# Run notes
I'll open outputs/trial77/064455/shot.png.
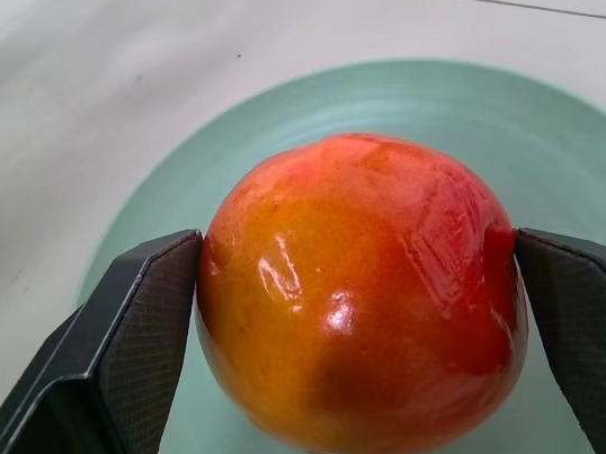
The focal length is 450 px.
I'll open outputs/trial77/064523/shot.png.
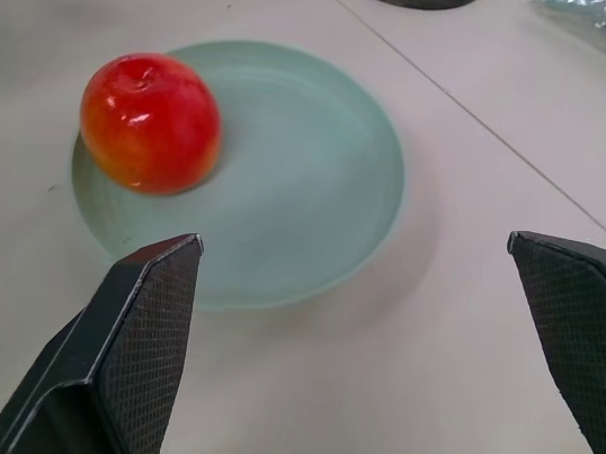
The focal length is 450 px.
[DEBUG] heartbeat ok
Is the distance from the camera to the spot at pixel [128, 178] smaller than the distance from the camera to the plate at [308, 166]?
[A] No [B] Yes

B

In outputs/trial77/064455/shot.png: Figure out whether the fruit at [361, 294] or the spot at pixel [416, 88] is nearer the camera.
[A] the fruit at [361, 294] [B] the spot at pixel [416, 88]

A

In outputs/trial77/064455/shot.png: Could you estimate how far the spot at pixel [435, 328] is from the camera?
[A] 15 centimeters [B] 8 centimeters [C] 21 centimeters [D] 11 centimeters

B

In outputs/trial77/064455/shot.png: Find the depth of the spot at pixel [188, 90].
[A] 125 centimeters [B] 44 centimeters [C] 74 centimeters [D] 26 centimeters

D

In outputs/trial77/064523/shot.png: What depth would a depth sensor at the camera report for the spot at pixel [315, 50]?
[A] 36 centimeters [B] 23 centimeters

A

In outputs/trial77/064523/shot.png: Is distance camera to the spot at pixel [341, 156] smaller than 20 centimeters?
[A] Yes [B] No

B

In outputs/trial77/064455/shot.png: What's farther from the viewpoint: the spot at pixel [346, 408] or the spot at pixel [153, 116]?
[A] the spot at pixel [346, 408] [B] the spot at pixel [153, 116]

B

